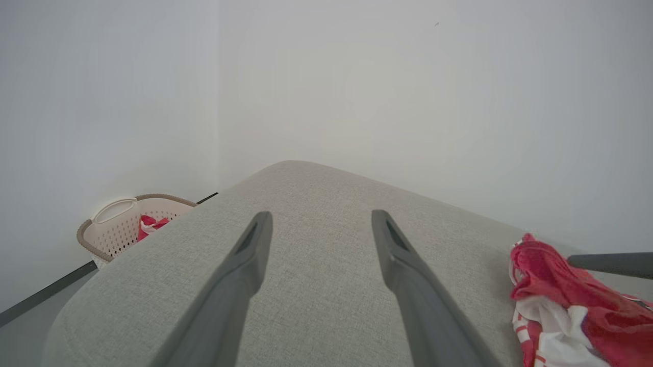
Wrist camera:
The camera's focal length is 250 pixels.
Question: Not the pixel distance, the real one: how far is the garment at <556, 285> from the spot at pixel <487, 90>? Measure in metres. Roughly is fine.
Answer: About 0.43 metres apart.

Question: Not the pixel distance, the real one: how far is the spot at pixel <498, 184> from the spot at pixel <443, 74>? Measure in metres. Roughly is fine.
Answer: About 0.30 metres apart.

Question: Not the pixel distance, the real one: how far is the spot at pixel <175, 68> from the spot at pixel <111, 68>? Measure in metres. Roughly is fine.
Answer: About 0.16 metres apart.

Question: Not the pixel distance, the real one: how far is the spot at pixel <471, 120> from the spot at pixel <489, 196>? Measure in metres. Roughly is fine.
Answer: About 0.20 metres apart.

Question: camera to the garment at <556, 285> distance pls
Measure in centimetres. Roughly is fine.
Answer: Its depth is about 25 centimetres.

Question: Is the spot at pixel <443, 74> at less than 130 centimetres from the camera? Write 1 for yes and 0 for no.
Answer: 1

